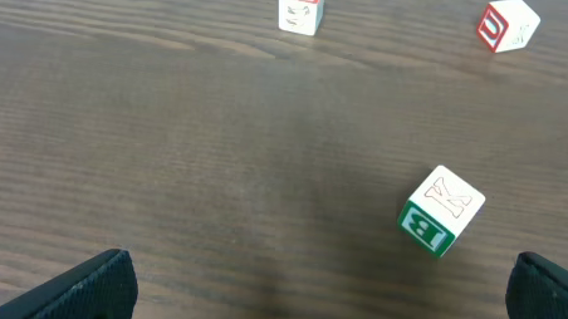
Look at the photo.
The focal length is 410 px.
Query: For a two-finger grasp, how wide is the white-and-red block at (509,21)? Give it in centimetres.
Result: 4.3 centimeters
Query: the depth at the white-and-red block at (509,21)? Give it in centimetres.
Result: 31.0 centimeters
